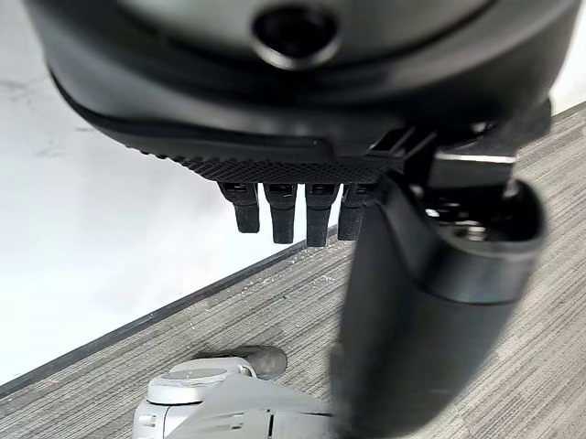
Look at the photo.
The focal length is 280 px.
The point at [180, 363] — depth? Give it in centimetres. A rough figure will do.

Somewhere near 47 centimetres.

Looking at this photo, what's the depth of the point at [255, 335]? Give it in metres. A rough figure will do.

Estimated at 0.50 metres.

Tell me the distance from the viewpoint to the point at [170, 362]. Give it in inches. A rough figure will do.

That's 19 inches.

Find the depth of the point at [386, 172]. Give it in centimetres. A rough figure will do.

Its depth is about 6 centimetres.

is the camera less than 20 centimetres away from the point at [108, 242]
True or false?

False.

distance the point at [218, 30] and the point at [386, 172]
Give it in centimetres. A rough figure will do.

Around 4 centimetres.

